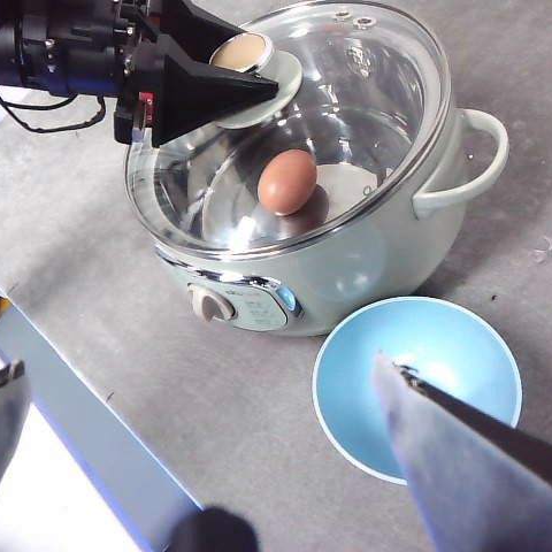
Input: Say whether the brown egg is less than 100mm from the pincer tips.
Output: No.
